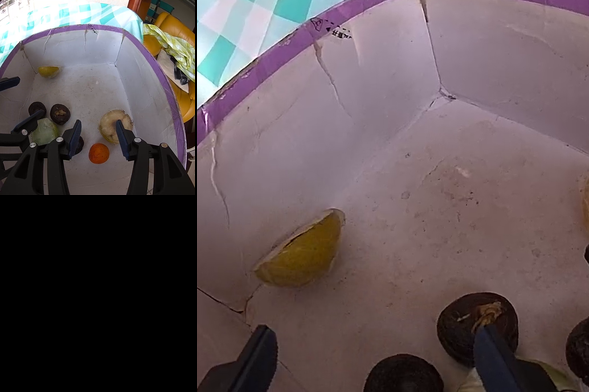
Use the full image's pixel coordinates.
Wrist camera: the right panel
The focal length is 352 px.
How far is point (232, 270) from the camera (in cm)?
21.0
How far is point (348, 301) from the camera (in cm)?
21.1
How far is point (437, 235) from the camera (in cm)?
21.7
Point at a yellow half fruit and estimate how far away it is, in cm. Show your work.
Location: (302, 256)
Edge pixels: (267, 284), (342, 229)
Apparent size = √((342 − 267)² + (284 − 229)²) = 93 px
True size ≈ 5.5 cm
Depth = focal length × true size / apparent size = 352 × 5.5 / 93 = 20.8 cm
